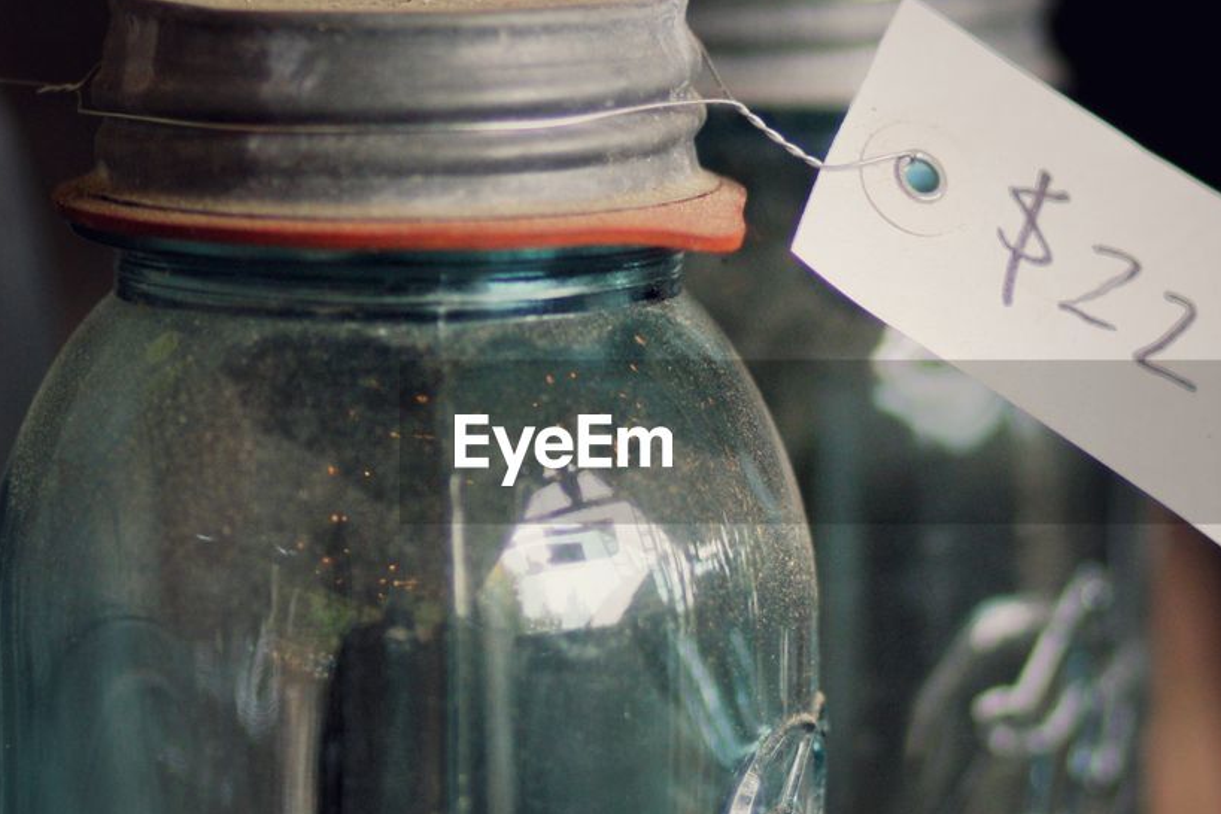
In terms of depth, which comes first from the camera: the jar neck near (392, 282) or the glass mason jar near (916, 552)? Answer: The jar neck
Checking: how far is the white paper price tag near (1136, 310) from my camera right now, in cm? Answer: 43.8 cm
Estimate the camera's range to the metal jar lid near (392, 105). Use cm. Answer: 40.1 cm
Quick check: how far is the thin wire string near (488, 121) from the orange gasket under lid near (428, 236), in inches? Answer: 0.6 in
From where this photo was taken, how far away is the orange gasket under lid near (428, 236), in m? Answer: 0.399 m
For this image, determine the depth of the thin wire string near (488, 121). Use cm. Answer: 40.3 cm
